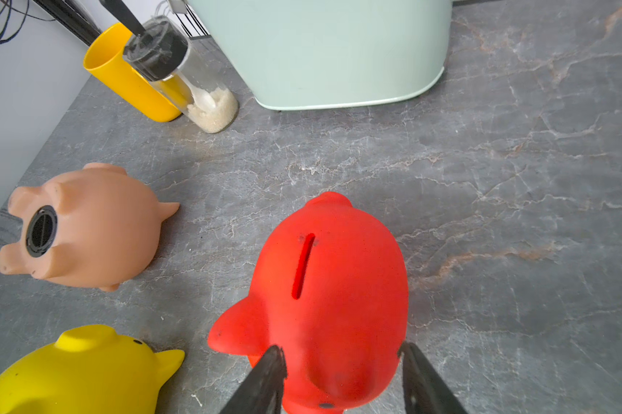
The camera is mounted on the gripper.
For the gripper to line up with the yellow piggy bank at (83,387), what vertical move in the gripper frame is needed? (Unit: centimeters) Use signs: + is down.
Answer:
+8.3
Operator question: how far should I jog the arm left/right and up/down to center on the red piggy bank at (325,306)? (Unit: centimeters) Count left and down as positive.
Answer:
+0.8, -0.2
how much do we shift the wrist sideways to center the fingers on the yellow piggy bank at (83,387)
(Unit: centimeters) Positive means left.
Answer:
+17.6
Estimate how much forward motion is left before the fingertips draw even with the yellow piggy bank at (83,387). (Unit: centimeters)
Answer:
3.6
